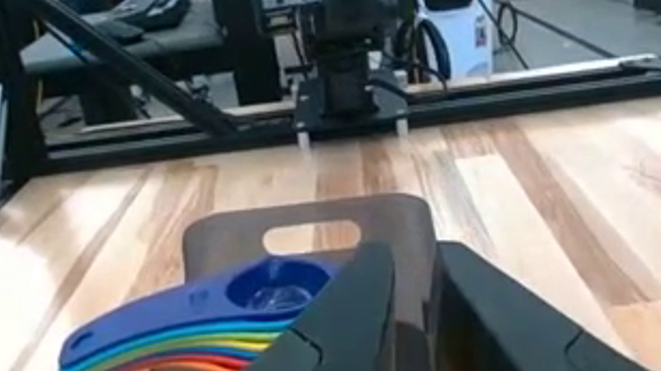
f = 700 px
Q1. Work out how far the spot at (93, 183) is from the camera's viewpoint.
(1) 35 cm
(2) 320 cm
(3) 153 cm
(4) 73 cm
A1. 4

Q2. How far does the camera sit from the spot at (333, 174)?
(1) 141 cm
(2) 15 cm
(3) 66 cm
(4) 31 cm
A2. 3

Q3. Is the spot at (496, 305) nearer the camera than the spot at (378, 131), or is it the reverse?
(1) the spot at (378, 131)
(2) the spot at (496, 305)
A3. 2

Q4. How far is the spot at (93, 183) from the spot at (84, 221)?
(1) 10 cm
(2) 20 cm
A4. 1

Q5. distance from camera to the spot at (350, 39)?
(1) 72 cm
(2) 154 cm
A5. 1

